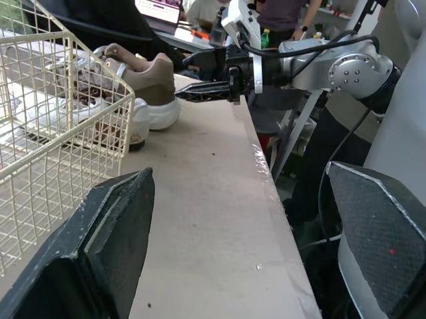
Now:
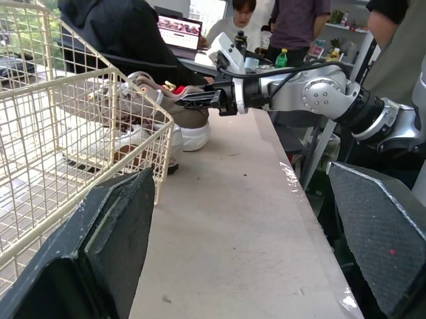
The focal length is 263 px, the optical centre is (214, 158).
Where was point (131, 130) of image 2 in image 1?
[93, 103]
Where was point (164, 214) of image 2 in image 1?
hidden
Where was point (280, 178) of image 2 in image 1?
[249, 159]
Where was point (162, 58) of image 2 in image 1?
[137, 30]
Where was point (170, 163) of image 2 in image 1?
[135, 139]
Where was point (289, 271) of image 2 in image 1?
[246, 248]
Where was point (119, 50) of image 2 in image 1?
[89, 17]
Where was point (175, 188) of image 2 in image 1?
[139, 165]
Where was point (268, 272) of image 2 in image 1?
[226, 248]
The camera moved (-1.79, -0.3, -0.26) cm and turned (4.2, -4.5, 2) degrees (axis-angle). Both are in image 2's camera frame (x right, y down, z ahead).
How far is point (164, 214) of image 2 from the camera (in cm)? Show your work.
In image 1: hidden, so can't triangulate
Depth by eye ≈ 30.1 cm
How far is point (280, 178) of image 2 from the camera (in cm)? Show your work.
In image 1: (249, 159)
Lens distortion: small
With the camera's turn undone = (249, 159) rotated by (-4.2, 4.5, -2) degrees = (271, 177)
Parallax in x = 271 - 280 = -9 px, too small to triangulate
Depth by eye ≈ 43.1 cm
